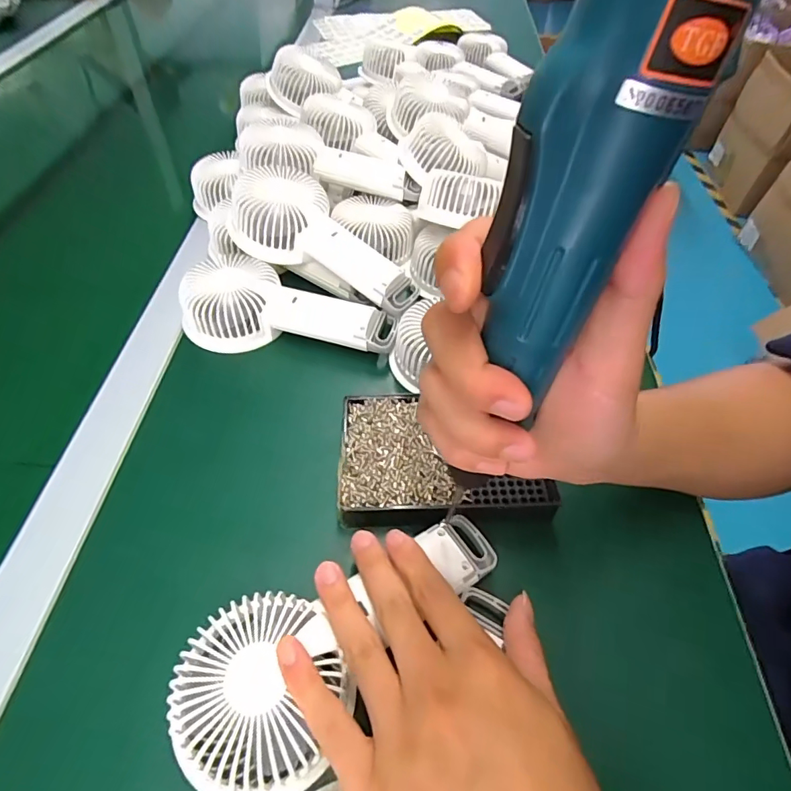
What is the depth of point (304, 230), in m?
0.388
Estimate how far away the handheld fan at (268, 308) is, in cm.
38.3
